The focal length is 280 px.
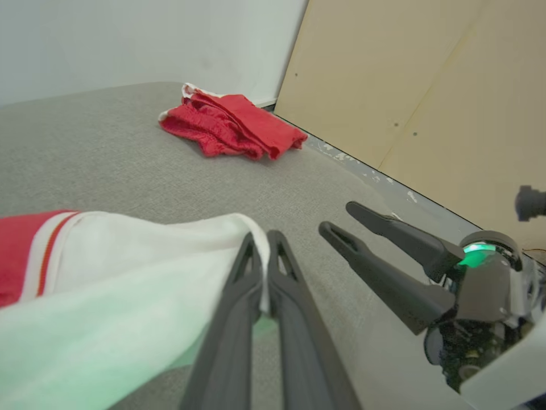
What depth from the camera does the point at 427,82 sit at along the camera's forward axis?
104.9cm

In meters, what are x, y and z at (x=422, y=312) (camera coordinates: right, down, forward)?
(0.072, 0.052, 0.141)

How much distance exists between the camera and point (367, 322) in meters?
0.238

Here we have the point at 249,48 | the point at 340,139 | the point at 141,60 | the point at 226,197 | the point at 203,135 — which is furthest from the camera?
the point at 340,139

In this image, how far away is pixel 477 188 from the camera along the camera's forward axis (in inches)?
44.89

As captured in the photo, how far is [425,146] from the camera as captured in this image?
1.158m

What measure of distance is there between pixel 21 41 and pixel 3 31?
3.1 cm

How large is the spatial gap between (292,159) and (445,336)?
12.01 inches

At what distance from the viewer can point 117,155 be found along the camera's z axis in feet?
0.914

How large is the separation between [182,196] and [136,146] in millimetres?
93

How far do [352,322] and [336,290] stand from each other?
0.030 m

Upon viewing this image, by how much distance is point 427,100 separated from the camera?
1.076m

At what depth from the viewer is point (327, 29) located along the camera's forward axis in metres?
1.122

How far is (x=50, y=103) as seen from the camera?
0.327 metres

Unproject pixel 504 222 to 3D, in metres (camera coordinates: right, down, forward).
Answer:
(0.912, 0.069, 1.145)

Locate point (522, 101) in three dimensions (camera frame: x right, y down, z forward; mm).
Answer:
(832, -345, 944)

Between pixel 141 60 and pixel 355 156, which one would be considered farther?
pixel 355 156

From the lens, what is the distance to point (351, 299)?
25.0 centimetres

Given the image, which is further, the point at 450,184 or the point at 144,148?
the point at 450,184

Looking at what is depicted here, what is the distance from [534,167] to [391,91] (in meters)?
0.569

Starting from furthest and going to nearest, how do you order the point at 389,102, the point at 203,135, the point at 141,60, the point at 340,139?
1. the point at 340,139
2. the point at 389,102
3. the point at 141,60
4. the point at 203,135

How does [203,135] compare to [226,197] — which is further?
[203,135]

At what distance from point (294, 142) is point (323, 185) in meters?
0.084
